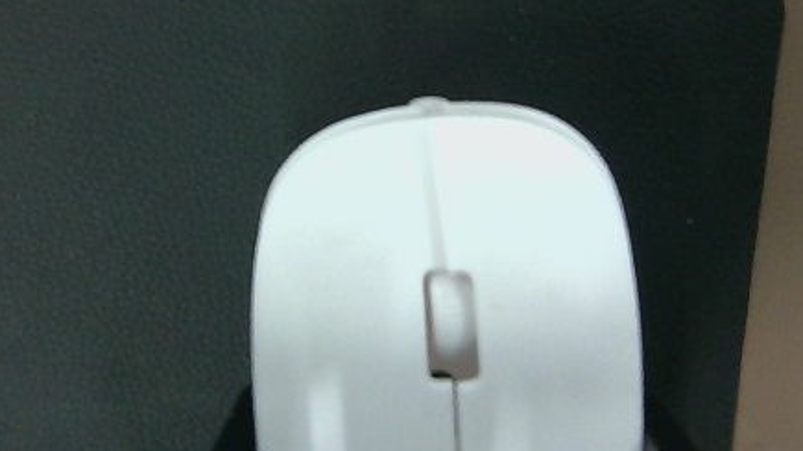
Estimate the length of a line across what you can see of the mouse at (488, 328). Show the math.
Actual size ≈ 5.8 cm
Edge pixels: (251, 328), (639, 328)
Apparent size = 639 - 251 = 388 px
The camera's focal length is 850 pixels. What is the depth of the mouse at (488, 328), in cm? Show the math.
Distance from the camera = focal length * actual size / apparent size = 850 * 5.8 / 388 = 12.7 cm
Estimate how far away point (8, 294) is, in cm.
16.7
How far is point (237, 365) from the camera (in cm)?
17.0
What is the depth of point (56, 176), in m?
0.16
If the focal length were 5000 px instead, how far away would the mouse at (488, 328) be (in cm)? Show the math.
Distance from the camera = focal length * actual size / apparent size = 5000 * 5.8 / 388 = 74.7 cm
